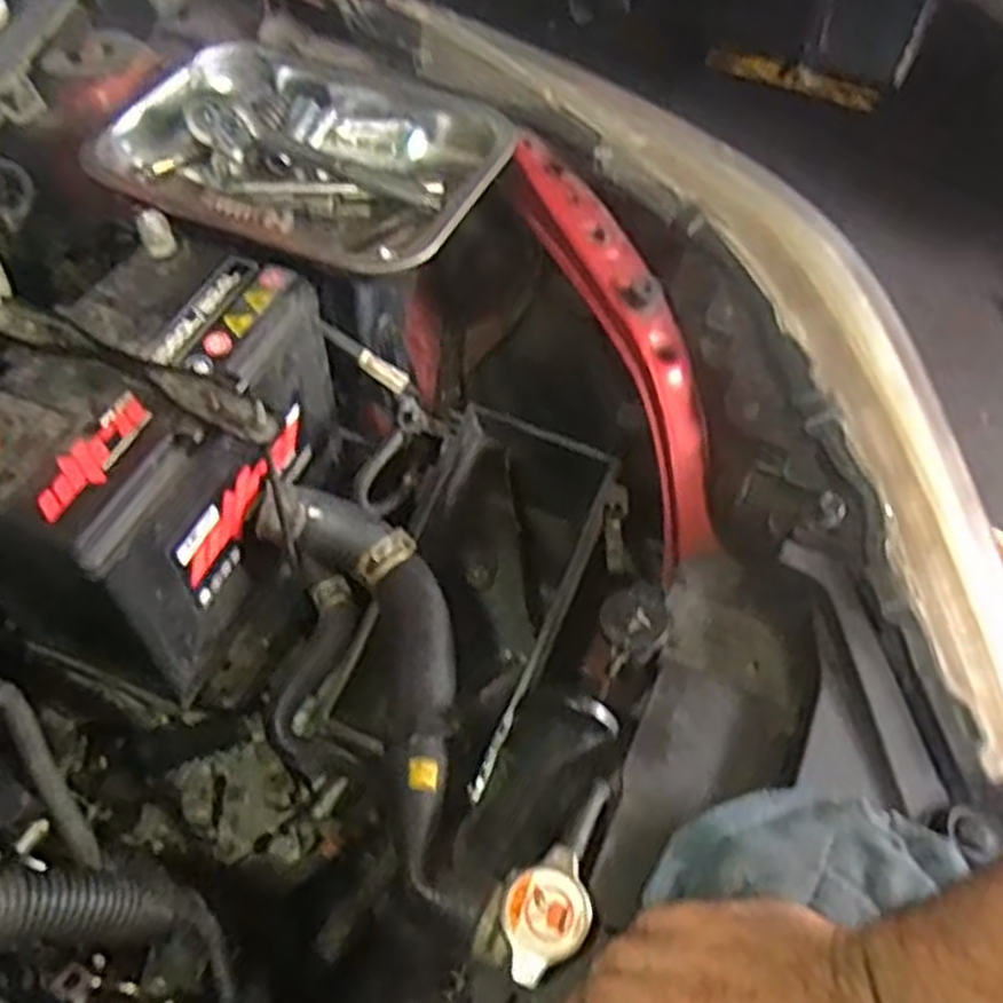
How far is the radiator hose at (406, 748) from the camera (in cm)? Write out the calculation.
Edges: (284, 483), (474, 929)
Real size: about 29.6 cm
Size in the image = sqrt((474 - 284)^2 + (929 - 483)^2) = 485 px
Focal length: about 900 px
Distance = focal length * real size / size in the image = 900 * 29.6 / 485 = 54.9 cm
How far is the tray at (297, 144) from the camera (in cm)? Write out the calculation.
Edges: (81, 158), (516, 131)
Real size: about 30.0 cm
Size in the image = sqrt((516 - 81)^2 + (158 - 131)^2) = 436 px
Distance = focal length * real size / size in the image = 900 * 30.0 / 436 = 61.9 cm
